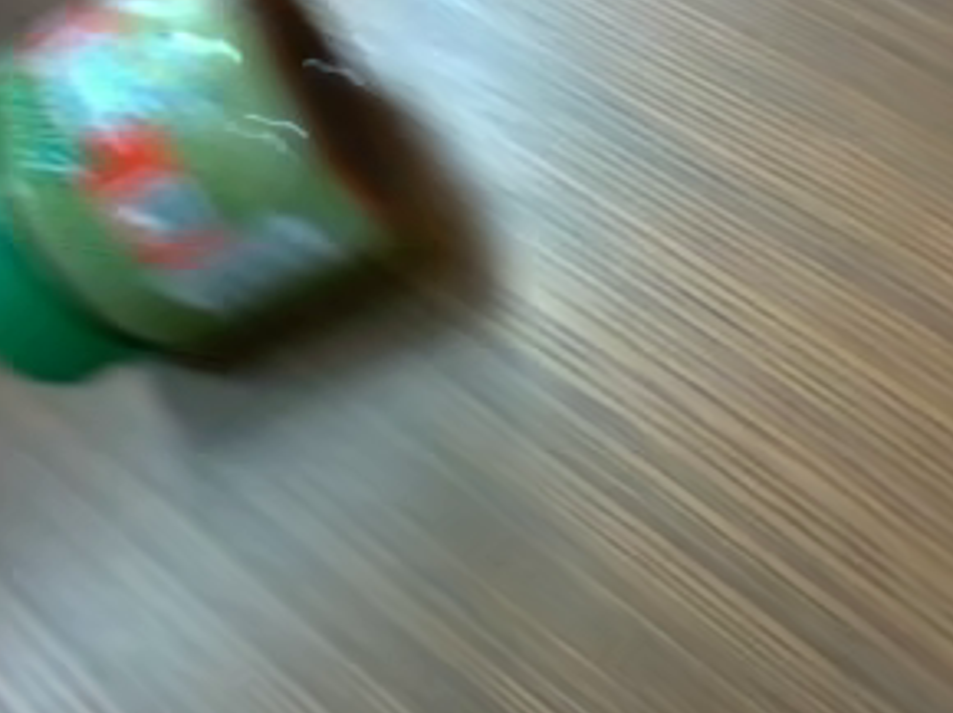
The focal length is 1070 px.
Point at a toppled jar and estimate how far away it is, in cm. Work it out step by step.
Position in the image: (123, 202)
Edge pixels: (40, 28), (220, 346)
Size in the image = sqrt((220 - 40)^2 + (346 - 28)^2) = 365 px
Real size: about 7.0 cm
Depth = focal length * real size / size in the image = 1070 * 7.0 / 365 = 20.5 cm
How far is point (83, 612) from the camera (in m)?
0.258
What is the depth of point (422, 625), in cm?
23.8
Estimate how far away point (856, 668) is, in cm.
21.6
